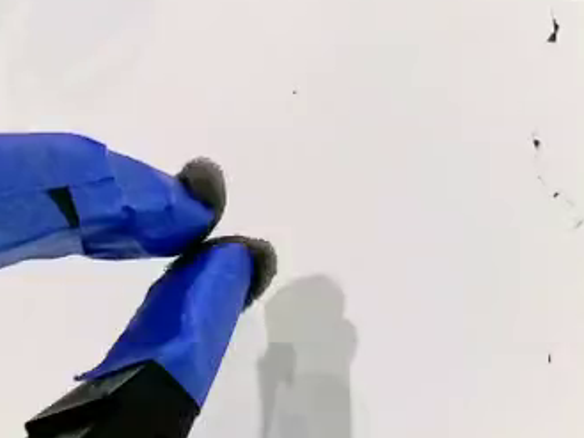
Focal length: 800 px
### What depth does the camera see the point at x=371, y=148 at? Answer in mm. Number only.
168

### does the point at x=403, y=34 sit closer to the lens than the point at x=552, y=398 does
nope

### Please give distance of the point at x=552, y=398 from the point at x=332, y=316. Answer in mm. Number only.
47

### When you look at this photo, can you tell me which of the two, the point at x=467, y=391 or the point at x=311, y=201, is positioned farther away from the camera that took it?
point at x=311, y=201

